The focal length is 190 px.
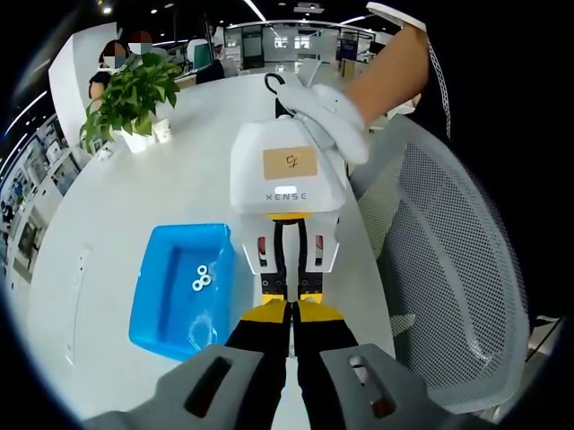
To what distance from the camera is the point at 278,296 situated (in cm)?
16.3

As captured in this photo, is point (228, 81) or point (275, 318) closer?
point (275, 318)

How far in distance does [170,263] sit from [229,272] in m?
0.103

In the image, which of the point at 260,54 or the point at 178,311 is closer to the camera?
the point at 178,311

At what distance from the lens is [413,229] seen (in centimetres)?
24.8

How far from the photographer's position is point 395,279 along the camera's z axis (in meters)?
0.245

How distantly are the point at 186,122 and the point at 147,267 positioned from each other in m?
0.626

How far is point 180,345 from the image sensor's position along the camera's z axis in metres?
0.164

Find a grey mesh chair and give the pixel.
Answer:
[449, 268]

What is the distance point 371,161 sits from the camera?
322 mm

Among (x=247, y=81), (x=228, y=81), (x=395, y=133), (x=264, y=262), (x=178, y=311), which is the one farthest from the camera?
(x=228, y=81)

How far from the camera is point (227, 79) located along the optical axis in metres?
1.208

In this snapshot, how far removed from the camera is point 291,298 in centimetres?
21.7

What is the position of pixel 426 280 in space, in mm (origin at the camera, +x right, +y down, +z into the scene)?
(182, 87, 194)

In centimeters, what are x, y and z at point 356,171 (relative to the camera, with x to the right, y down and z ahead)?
(13.0, -8.7, 35.2)

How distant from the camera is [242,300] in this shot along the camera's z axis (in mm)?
214

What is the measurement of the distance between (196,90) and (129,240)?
1.256 meters

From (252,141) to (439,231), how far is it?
254 mm
